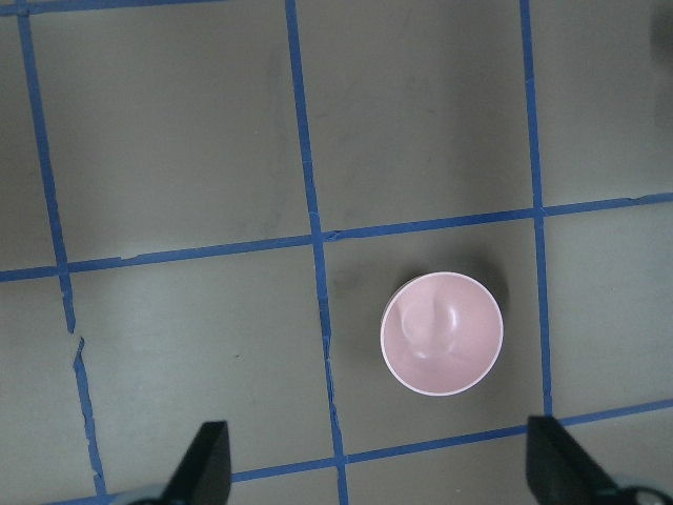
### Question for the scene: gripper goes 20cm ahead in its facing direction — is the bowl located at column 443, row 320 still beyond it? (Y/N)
Y

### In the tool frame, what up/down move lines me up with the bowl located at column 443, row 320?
4.8cm down

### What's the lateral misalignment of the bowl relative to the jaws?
9.4cm right

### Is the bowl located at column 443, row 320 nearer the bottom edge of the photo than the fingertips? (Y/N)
N

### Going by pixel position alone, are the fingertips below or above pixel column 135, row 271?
below

